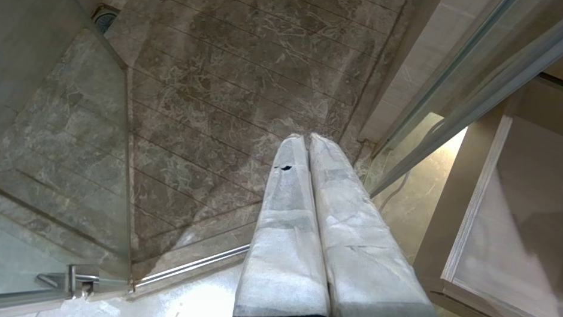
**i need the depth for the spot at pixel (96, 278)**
about 67.1 cm

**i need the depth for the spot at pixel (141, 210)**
about 94.7 cm

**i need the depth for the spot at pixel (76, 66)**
about 73.8 cm

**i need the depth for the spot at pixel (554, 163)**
about 75.2 cm

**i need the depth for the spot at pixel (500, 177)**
about 73.9 cm

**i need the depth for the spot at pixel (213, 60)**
about 106.4 cm

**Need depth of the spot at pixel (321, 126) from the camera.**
about 101.6 cm

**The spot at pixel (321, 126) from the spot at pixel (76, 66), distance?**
about 57.4 cm

